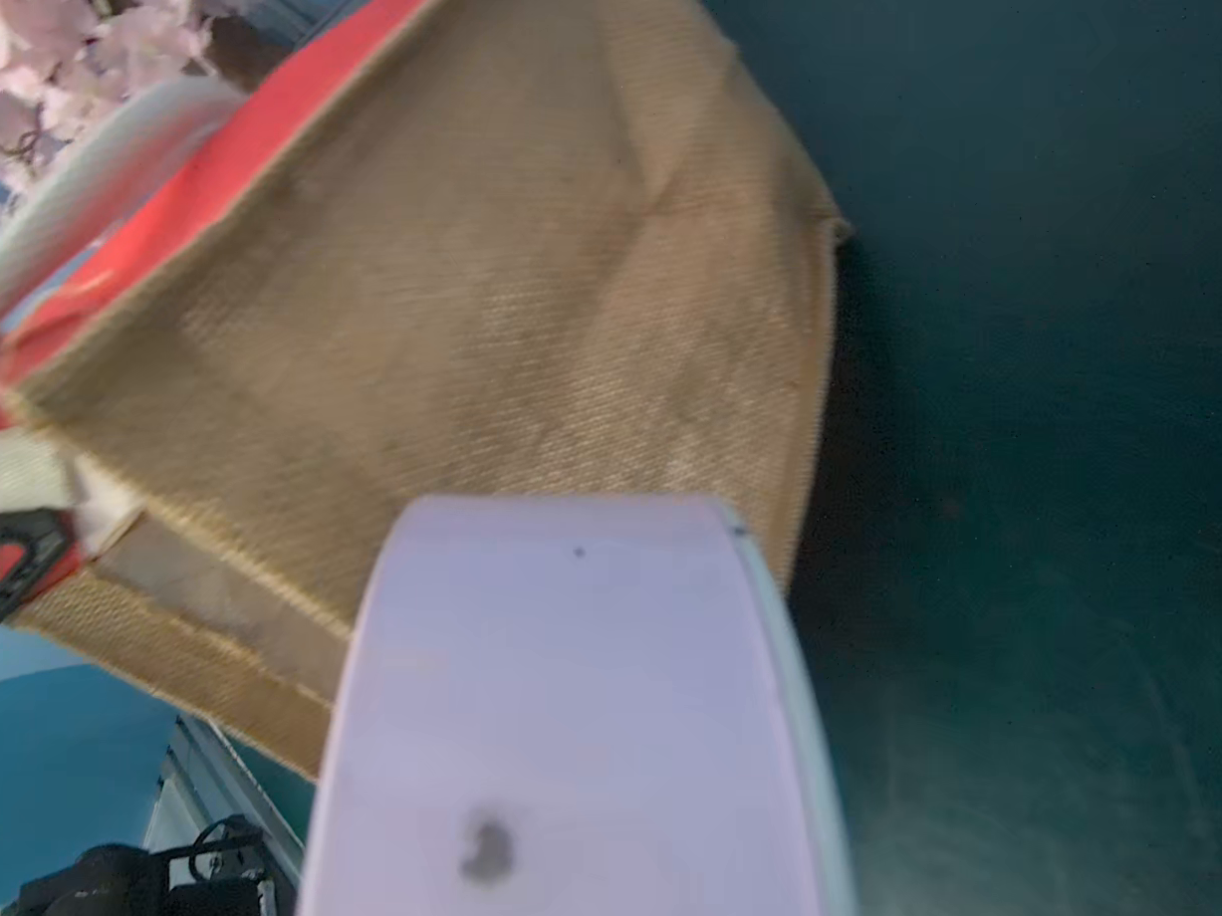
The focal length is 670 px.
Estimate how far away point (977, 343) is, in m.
0.25
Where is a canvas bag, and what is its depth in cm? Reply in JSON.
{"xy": [475, 264], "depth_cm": 17.7}
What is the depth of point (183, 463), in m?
0.13
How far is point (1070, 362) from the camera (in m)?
0.22
